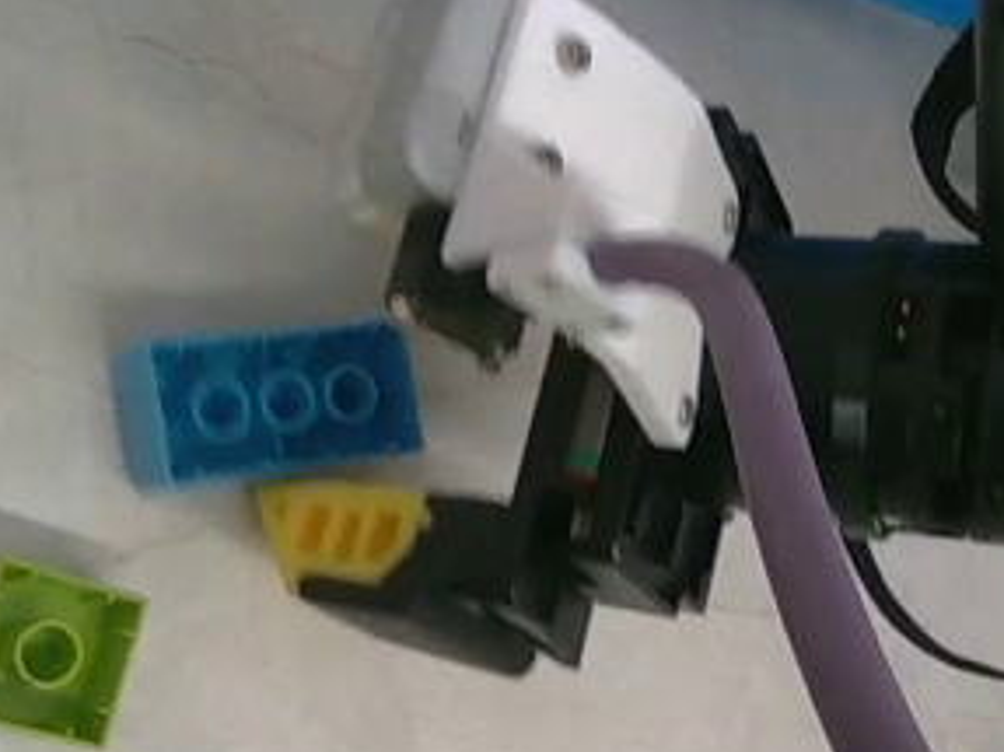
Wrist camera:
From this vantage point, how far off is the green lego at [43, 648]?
10.7 inches
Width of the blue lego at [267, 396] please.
1.3 inches
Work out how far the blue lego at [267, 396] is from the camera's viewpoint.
12.0 inches
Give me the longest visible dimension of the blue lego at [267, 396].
2.7 inches
